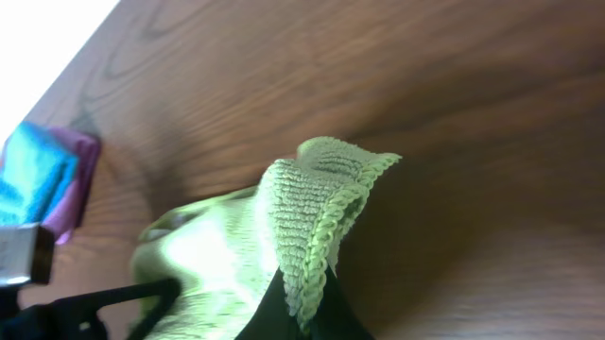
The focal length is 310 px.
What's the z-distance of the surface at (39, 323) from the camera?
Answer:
It's about 186 mm away.
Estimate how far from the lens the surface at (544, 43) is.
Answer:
I'd say 133 mm.
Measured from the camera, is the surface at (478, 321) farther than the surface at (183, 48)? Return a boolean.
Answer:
False
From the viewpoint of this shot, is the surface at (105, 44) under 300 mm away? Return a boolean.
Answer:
False
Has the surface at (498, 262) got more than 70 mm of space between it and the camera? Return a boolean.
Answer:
True
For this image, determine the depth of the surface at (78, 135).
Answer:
407 mm, roughly.
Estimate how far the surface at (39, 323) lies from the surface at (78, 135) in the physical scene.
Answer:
The distance is about 295 mm.
